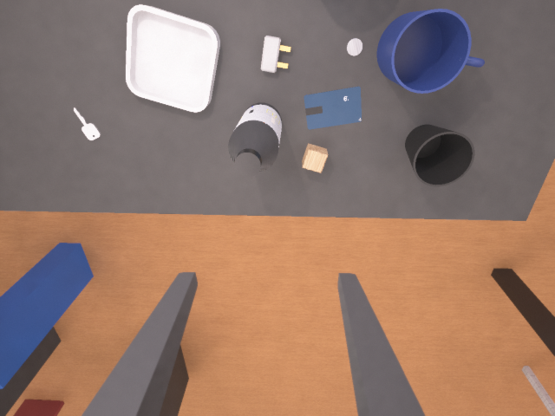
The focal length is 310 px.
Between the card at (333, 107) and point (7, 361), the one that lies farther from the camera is point (7, 361).
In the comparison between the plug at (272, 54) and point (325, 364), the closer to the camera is the plug at (272, 54).
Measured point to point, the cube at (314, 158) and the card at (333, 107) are 8 cm apart.
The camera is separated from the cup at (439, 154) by 50 cm.
